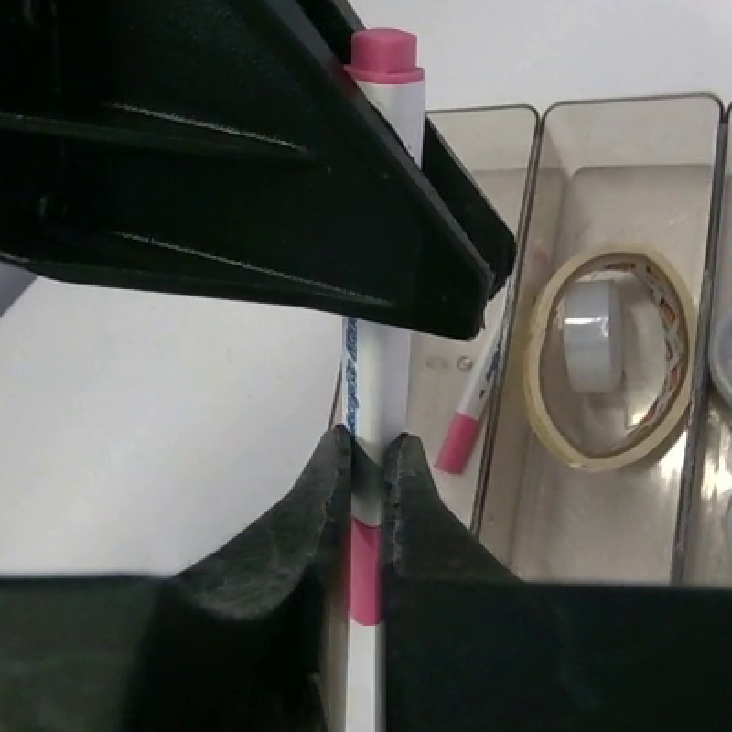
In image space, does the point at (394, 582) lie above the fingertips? no
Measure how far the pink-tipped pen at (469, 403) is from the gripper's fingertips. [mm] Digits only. 219
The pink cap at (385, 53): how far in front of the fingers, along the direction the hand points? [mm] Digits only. 18
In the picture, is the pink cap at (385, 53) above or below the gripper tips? above
